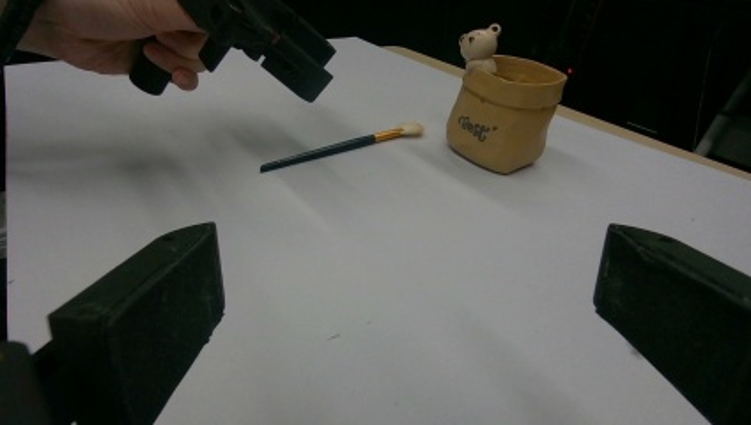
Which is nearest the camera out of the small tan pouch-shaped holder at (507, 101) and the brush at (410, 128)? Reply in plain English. In the comparison between the small tan pouch-shaped holder at (507, 101) and the brush at (410, 128), the closer to the camera is the small tan pouch-shaped holder.
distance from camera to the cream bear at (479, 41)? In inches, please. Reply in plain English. Looking through the camera, the cream bear at (479, 41) is about 11.5 inches away.
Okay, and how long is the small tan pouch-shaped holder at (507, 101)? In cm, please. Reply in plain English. Based on the photo, the length of the small tan pouch-shaped holder at (507, 101) is estimated at 10.3 centimetres.
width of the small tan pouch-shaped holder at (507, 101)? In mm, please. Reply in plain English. To fit around the small tan pouch-shaped holder at (507, 101), the fingers should spread 73 millimetres.
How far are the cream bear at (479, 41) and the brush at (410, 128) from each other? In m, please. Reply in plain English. From the cream bear at (479, 41) to the brush at (410, 128) it is 0.102 metres.
